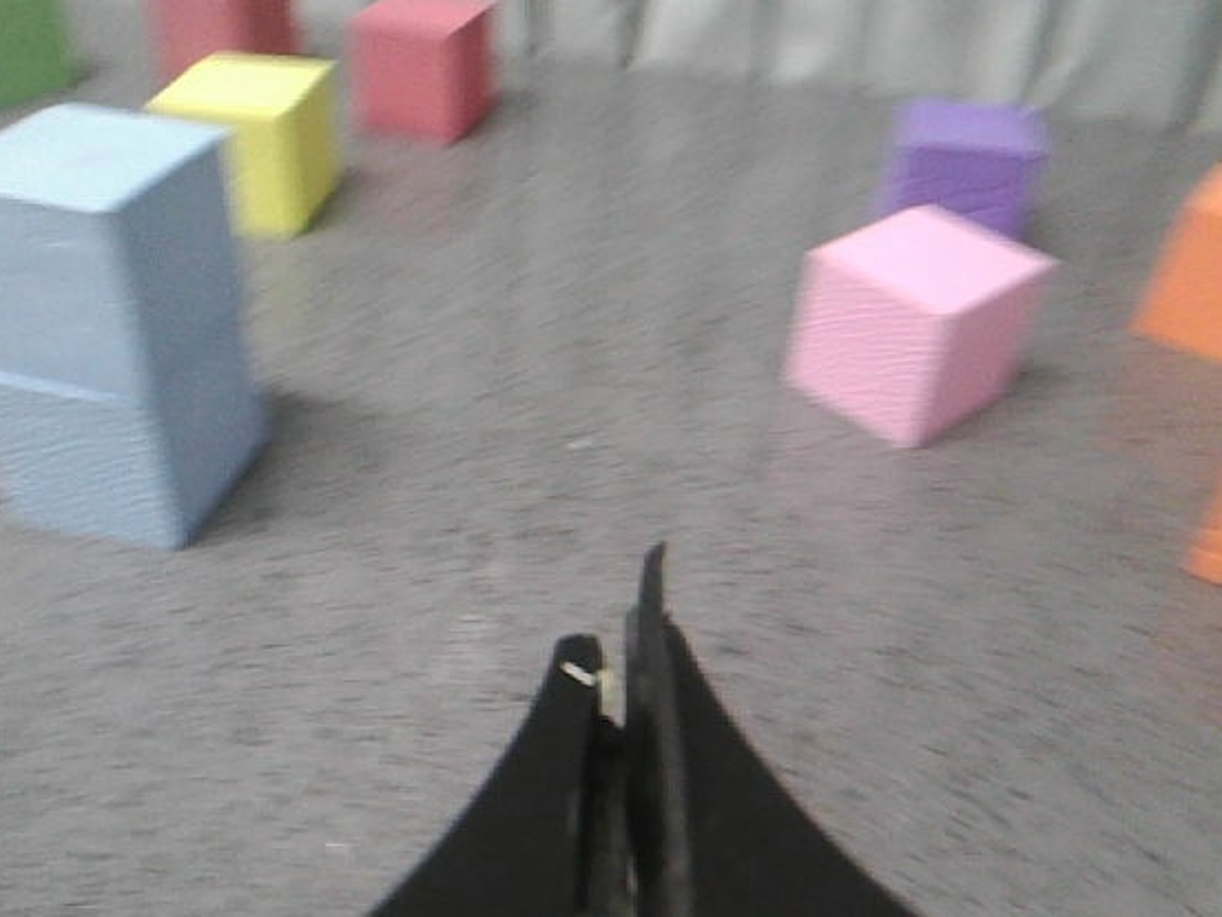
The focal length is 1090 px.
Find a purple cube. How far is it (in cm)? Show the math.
Pixel: (970, 160)
Endpoints: (892, 152), (1038, 176)
Apparent span = √((1038 − 892)² + (176 − 152)²) = 148 px
Actual span ≈ 6.5 cm
Distance from the camera = focal length × actual span / apparent span = 1090 × 6.5 / 148 = 47.9 cm
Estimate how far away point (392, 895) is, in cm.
7.0
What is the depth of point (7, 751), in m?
0.292
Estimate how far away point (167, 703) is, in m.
0.307
